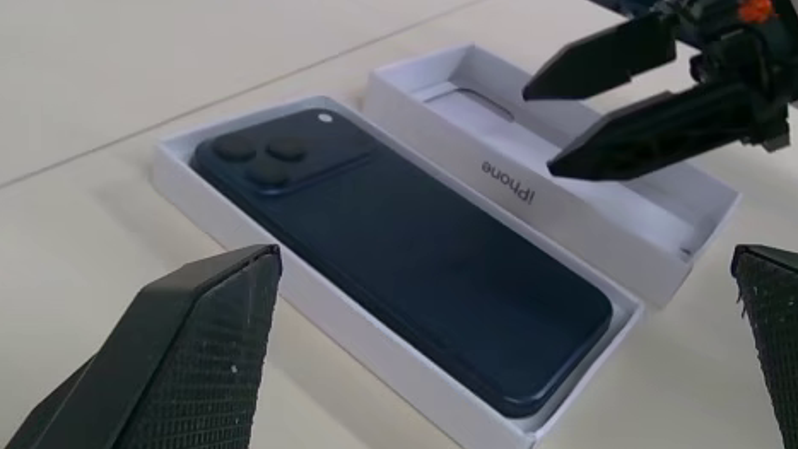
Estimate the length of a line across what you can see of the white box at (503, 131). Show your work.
True size ~ 18.7 cm
Edges: (393, 65), (701, 252)
Size in the image = sqrt((701 - 393)**2 + (252 - 65)**2) = 360 px
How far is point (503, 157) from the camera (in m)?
0.32
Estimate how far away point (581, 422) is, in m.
0.23
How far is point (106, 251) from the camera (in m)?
0.23
